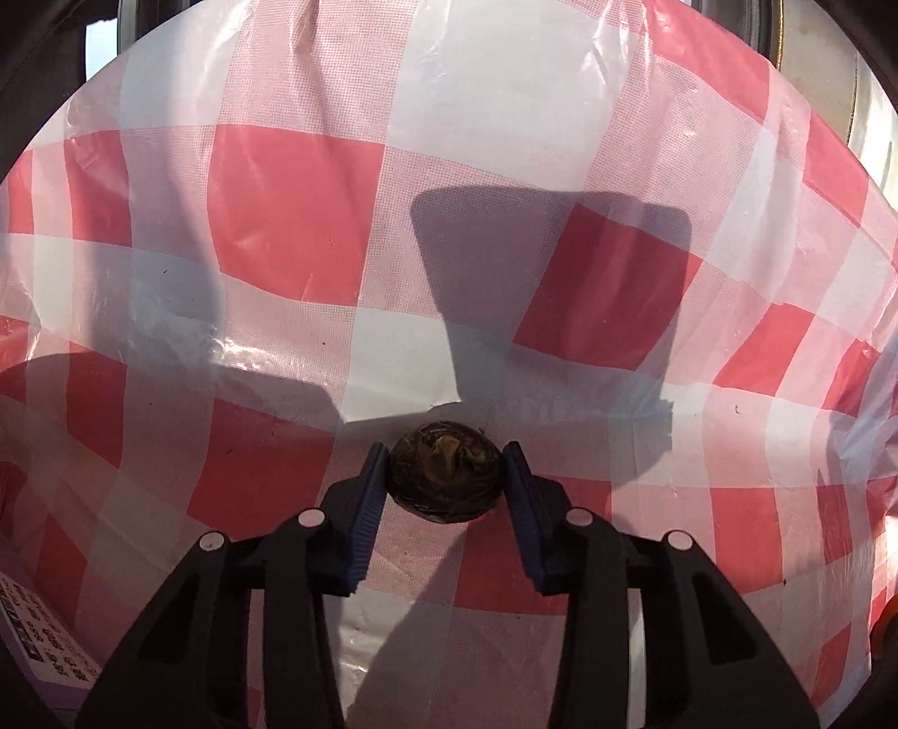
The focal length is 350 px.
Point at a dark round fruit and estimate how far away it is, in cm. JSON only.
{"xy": [447, 473], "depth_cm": 10.5}
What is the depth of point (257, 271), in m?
0.10
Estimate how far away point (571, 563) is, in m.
0.07
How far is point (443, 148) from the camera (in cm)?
7.5
